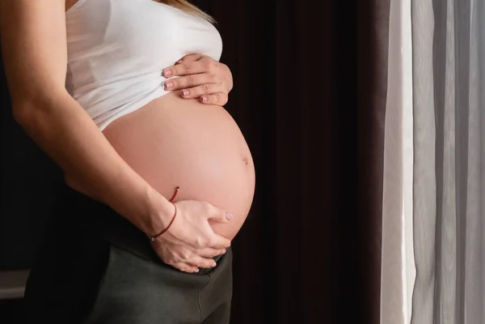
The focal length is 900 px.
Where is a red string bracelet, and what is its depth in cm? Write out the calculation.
Pixel: (173, 218)
Edges: (152, 241), (179, 187)
Size in pixels = √((179 - 152)² + (241 - 187)²) = 60 px
Real size ≈ 8.0 cm
Distance = focal length · real size / size in pixels = 900 · 8.0 / 60 = 120.0 cm
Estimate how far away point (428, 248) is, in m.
1.333
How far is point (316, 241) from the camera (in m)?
1.734
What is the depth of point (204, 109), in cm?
133.0
